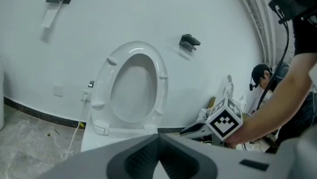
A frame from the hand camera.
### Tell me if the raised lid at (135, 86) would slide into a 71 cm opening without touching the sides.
Yes.

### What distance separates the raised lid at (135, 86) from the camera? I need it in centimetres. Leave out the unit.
45.5

